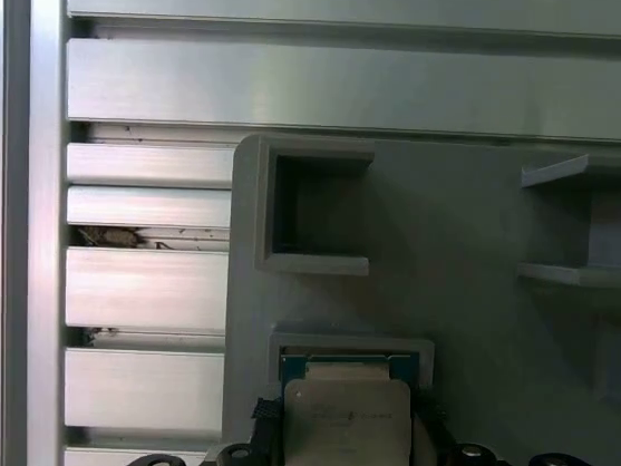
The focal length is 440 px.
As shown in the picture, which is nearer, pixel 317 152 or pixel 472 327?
pixel 317 152

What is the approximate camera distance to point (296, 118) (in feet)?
0.557

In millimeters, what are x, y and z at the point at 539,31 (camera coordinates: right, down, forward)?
(88, -78, 169)

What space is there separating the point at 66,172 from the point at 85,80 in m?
0.036

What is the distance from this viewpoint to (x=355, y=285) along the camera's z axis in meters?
0.163

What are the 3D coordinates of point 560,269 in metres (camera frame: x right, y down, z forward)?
(0.078, 0.011, 0.135)

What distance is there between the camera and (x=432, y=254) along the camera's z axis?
0.163 metres

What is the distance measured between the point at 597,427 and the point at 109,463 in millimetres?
191

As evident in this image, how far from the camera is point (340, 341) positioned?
153 millimetres

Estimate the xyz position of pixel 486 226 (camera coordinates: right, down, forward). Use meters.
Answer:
(0.066, -0.002, 0.162)

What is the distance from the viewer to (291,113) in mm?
170

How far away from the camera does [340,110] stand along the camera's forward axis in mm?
170

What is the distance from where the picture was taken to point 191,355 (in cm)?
17.1

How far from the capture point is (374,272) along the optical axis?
0.163 metres

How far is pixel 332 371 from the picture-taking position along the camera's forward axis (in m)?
0.144

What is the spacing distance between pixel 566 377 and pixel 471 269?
0.056 meters

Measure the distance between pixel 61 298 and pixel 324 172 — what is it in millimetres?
114

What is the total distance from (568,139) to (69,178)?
194 millimetres

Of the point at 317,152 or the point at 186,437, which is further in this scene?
the point at 186,437

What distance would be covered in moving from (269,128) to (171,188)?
4.4 centimetres
